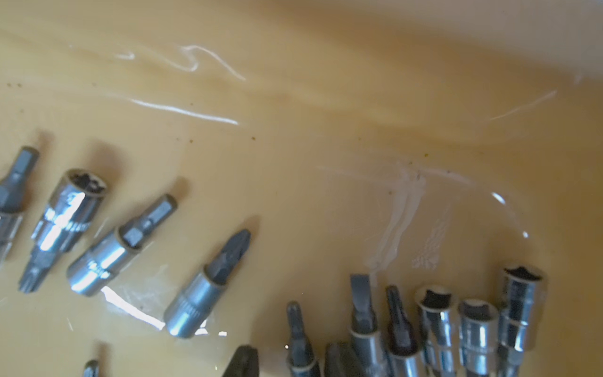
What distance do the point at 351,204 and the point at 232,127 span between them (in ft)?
0.137

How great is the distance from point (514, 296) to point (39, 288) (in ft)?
0.483

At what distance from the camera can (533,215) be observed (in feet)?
0.356

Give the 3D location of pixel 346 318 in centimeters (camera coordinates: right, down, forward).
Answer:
(1.3, 3.9, 10.7)

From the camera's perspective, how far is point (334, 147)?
95 mm

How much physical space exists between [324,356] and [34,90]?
117 mm

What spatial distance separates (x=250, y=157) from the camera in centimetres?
9.2

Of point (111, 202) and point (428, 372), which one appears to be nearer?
point (111, 202)

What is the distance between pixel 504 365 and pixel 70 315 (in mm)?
140

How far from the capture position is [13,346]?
0.311 ft

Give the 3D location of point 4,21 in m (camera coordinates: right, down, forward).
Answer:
(-0.082, -0.043, 0.075)

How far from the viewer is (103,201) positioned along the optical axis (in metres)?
0.088

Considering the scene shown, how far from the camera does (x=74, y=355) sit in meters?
0.098

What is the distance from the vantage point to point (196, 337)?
0.102 metres

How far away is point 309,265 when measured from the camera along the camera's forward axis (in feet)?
0.335
